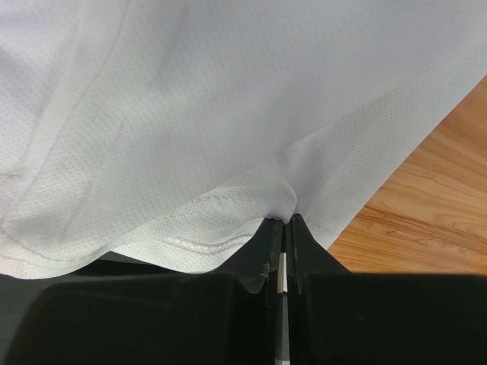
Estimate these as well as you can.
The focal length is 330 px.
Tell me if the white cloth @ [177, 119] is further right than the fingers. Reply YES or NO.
NO

